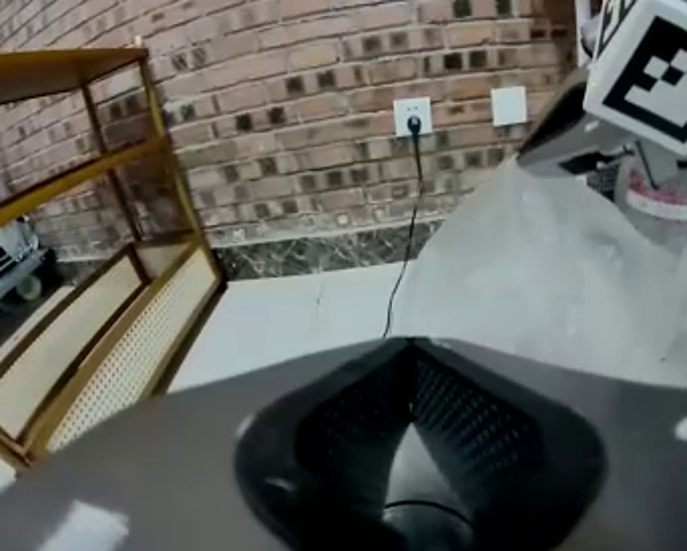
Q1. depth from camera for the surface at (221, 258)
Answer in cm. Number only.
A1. 90.0

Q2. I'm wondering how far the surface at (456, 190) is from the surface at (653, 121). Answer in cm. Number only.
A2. 68.1

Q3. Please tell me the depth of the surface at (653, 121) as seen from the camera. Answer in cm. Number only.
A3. 7.1

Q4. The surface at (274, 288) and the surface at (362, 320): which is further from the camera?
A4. surface at (274, 288)

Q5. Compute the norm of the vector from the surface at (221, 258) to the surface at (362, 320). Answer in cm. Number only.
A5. 47.0

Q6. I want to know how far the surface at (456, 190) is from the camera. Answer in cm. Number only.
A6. 71.2

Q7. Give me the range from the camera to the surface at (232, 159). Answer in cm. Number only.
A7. 73.3

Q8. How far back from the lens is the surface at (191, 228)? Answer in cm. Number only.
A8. 81.0

